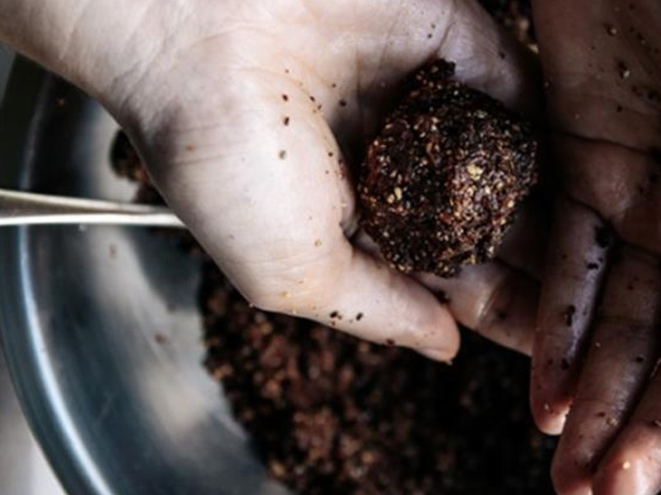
Question: To pick up the dark brown ball @ column 444, row 174, how wide is it across (m)? Digits only.
Answer: 0.042

Question: What distance separates the dark brown ball @ column 444, row 174 from the camera (m)? Digits only.
Answer: 0.369

